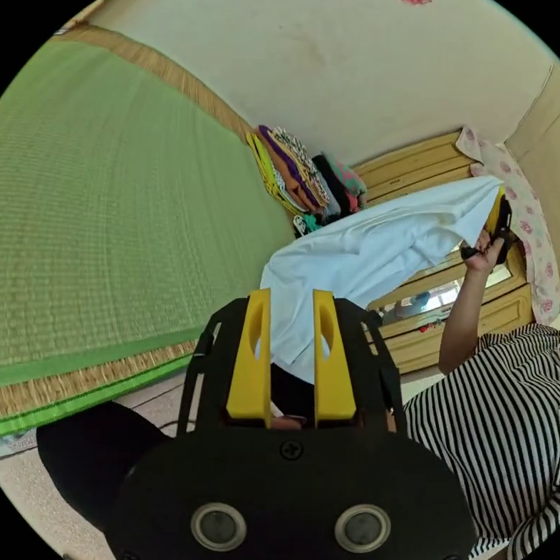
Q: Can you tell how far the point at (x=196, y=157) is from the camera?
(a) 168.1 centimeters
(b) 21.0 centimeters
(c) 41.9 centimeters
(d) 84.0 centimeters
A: c
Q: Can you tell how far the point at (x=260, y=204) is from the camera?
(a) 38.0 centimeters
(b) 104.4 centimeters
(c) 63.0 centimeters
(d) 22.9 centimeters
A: c
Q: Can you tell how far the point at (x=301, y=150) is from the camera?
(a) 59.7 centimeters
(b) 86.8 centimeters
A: b
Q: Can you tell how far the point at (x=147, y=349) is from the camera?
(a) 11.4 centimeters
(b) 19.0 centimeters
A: b
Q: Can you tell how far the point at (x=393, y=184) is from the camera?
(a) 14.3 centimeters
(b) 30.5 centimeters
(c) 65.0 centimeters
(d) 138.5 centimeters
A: d
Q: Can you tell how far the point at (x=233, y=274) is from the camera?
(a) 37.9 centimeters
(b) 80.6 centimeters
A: a
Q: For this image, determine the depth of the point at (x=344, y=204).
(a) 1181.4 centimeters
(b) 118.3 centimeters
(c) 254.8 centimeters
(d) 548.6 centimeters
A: b
